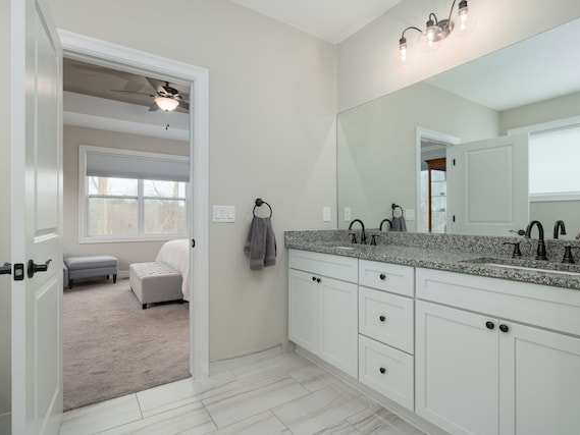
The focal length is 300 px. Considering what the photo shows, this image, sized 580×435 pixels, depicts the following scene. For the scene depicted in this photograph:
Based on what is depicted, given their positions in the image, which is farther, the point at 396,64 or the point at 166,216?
the point at 166,216

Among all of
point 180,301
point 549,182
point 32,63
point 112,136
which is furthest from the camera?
point 112,136

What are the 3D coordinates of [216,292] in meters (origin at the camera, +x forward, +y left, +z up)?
(2.17, 0.52, -0.54)

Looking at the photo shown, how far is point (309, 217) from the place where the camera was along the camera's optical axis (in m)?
2.62

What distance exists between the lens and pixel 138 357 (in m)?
2.40

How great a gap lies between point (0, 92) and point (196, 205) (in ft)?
3.70

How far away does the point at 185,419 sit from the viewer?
168cm

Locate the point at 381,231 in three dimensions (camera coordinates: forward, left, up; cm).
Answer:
(250, -76, -12)

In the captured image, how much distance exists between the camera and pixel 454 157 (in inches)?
79.5

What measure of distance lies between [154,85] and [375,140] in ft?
8.25

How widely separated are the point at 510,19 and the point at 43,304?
274cm

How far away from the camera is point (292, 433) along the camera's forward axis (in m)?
1.56

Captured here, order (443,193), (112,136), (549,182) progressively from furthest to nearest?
(112,136) → (443,193) → (549,182)

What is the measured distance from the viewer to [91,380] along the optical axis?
206 centimetres

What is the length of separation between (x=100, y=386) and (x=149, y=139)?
191 inches

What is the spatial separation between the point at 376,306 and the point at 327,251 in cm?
49

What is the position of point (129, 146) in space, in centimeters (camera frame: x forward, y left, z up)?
(562, 295, 132)

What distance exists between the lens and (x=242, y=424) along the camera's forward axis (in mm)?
1632

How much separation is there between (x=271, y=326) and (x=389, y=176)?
1541mm

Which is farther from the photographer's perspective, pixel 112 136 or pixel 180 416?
pixel 112 136

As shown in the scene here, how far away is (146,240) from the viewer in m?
5.80

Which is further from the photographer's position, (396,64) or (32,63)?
(396,64)

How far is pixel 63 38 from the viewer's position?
168 centimetres
